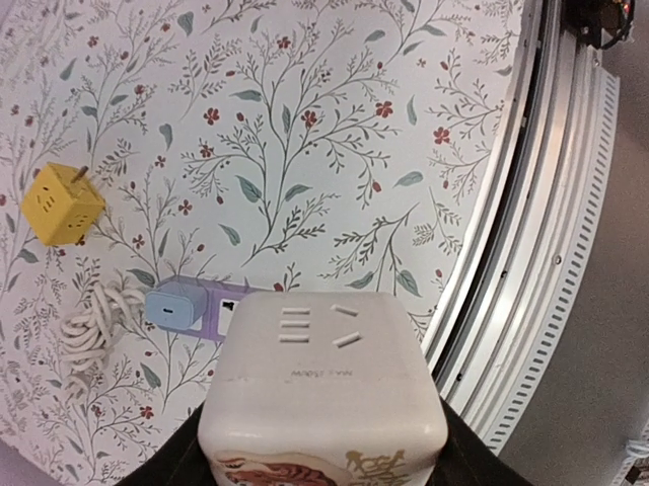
For this image, is the spot at pixel (506, 150) less than 20 inches away from the camera?
=> Yes.
Need depth of the spot at pixel (118, 37) from the camera. Answer in inches.
=> The depth is 12.0 inches.
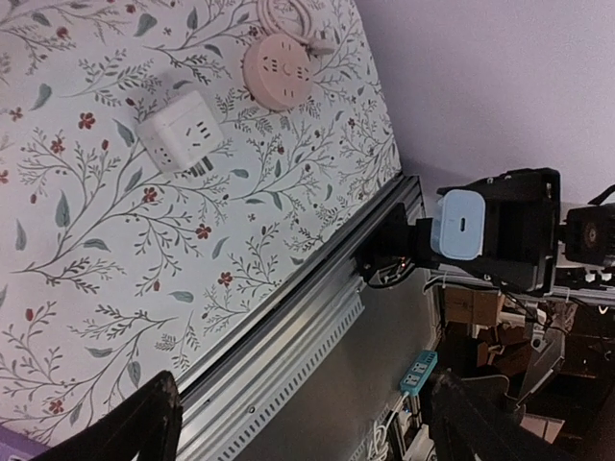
For this image, is the spot at pixel (337, 347) less than 28 inches away from the camera?
=> Yes.
Need depth of the spot at pixel (155, 136) from the camera. Answer in inches.
=> The depth is 10.1 inches.
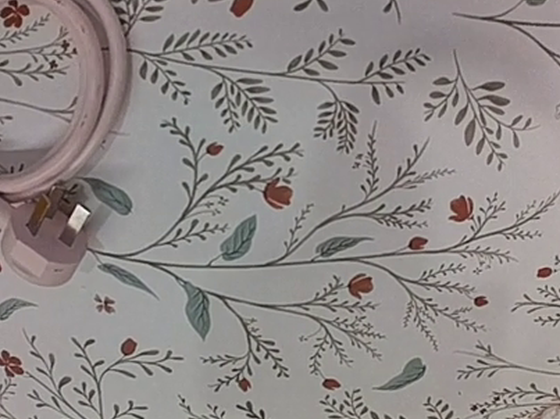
For this image, is the spot at pixel (110, 326) less than 10 inches away from the camera?
=> Yes.
Need depth of the spot at pixel (313, 307) from the camera. Answer in inches.
=> The depth is 8.5 inches.
